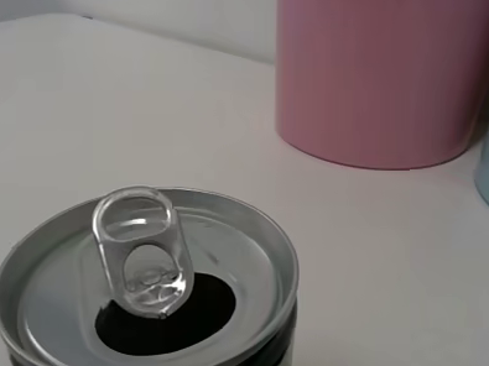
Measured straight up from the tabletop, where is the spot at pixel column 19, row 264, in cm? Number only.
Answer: 10
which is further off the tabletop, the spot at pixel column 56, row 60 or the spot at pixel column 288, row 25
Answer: spot at pixel column 288, row 25
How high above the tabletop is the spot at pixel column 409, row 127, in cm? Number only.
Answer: 3
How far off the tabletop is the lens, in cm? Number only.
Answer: 16
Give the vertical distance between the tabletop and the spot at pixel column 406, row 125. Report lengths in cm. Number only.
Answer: 3
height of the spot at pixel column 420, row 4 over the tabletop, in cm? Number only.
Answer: 10
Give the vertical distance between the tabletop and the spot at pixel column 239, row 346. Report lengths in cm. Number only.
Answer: 10
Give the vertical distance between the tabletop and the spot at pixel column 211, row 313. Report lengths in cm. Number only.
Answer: 10
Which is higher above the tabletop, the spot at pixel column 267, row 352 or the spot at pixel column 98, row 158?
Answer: spot at pixel column 267, row 352
